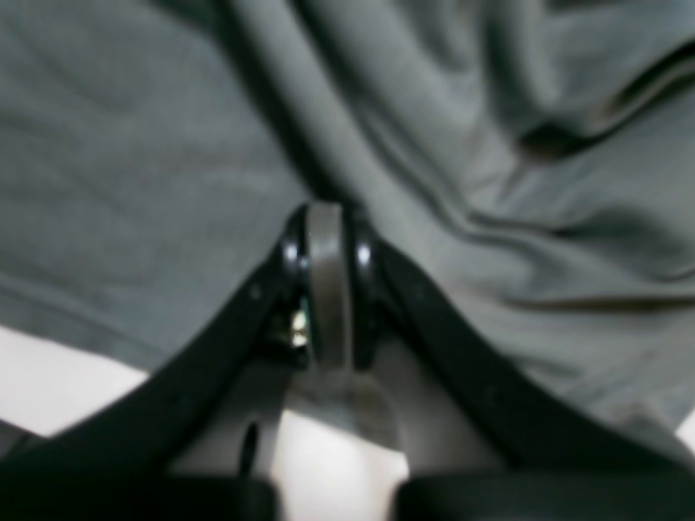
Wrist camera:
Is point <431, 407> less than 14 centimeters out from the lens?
yes
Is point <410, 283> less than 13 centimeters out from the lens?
yes
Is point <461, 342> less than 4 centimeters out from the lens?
no
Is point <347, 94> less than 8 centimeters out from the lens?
no
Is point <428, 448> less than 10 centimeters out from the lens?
yes
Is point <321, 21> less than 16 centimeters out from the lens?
yes
